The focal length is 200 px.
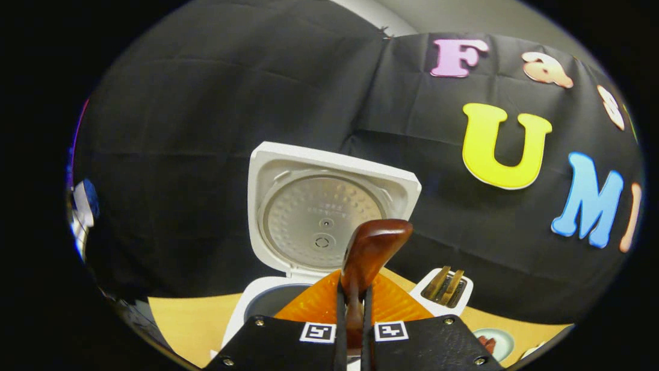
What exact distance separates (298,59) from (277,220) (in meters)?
0.908

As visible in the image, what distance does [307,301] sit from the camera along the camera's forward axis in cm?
9.2

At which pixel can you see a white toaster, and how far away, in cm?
(445, 285), 29.2 cm

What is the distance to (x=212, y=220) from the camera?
2.634 feet

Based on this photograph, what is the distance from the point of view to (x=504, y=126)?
436mm

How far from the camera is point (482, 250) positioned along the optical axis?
46.4 cm

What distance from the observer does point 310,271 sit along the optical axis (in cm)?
30.6

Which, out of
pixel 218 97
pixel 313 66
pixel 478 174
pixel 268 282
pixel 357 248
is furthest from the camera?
pixel 313 66

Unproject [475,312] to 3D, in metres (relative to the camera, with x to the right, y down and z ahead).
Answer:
(0.446, 0.466, 0.351)

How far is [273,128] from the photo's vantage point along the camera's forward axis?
0.826 m

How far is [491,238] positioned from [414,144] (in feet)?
1.617

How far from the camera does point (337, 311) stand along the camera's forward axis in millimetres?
82

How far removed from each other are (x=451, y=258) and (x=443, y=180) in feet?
1.067

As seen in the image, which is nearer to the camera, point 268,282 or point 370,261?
point 370,261

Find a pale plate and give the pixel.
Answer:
[501,346]

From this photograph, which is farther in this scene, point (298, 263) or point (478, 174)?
point (478, 174)

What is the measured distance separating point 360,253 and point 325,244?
0.216m

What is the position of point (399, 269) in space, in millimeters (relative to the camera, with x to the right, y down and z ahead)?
(274, 388, 680)

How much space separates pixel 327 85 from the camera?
879 mm
